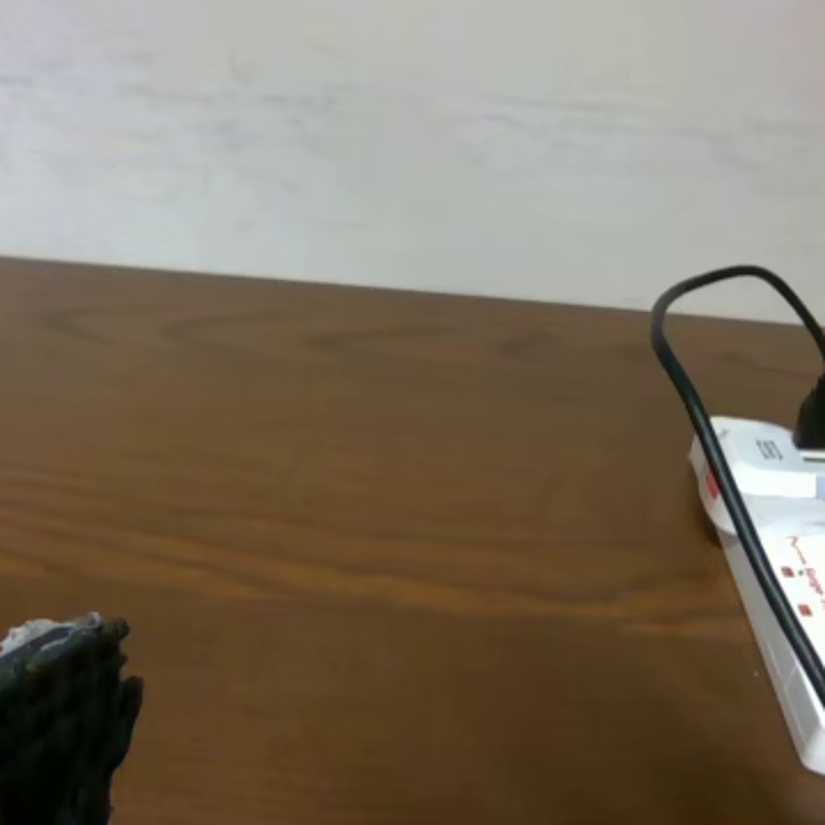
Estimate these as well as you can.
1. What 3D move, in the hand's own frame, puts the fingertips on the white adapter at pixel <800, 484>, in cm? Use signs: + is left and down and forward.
(-15.5, 11.1, 24.1)
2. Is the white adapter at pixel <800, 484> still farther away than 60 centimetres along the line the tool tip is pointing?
No.
